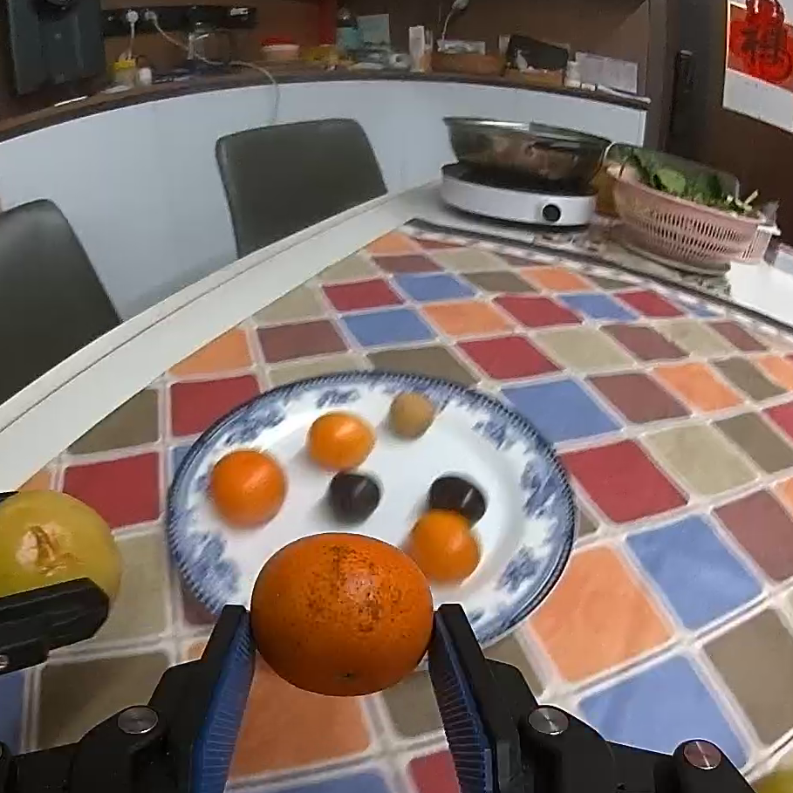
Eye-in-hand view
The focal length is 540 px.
1. Reading the scene left to right like a line of text, which comes first, the small orange fruit at 340,605 or the tan round fruit at 39,537?
the tan round fruit
2. If I want a cropped picture showing the tan round fruit at 39,537 without the small orange fruit at 340,605, should I cut from the left or right side?
right
